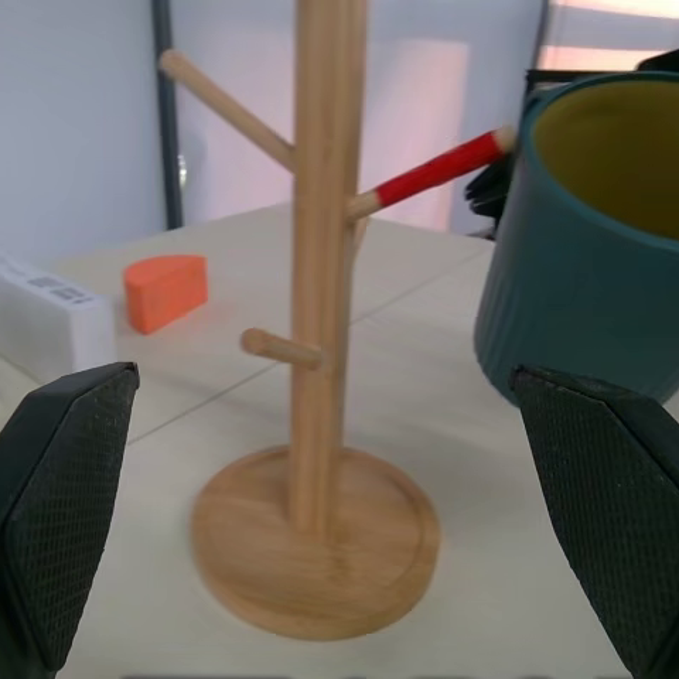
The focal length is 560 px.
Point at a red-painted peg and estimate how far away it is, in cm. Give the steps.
Location: (437, 167)
Opposite edges: (349, 216), (514, 134)
Size in pixels = sqrt((514 - 349)^2 + (216 - 134)^2) = 184 px
Actual size ≈ 6.1 cm
Depth = focal length * actual size / size in pixels = 560 * 6.1 / 184 = 18.6 cm
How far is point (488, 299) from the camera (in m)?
0.216
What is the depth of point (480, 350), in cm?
23.0
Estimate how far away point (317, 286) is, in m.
0.219
